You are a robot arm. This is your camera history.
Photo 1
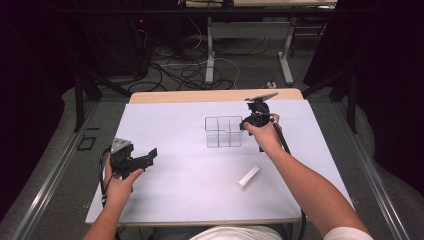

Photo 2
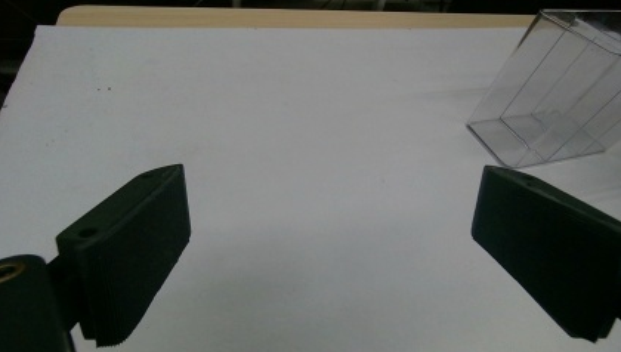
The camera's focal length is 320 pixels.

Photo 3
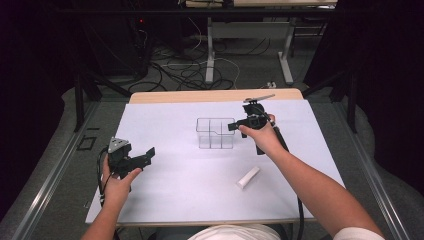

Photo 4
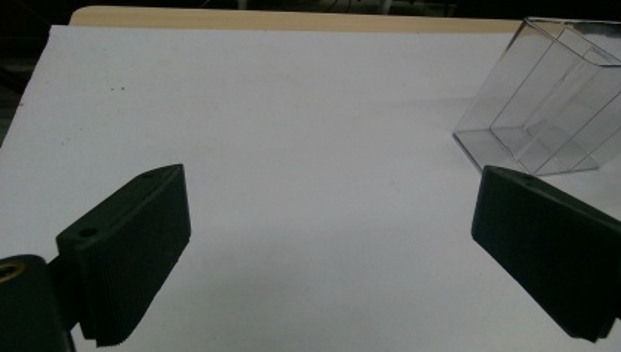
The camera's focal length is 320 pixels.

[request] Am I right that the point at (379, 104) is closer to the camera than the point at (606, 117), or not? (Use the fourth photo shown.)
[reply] no
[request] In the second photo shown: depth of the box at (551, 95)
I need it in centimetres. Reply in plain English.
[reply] About 22.8 cm from the camera.
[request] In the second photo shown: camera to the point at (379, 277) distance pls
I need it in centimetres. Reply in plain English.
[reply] It's about 18.5 cm away.
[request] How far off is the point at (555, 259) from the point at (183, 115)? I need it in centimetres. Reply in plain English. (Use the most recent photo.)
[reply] My estimate is 24.4 cm.
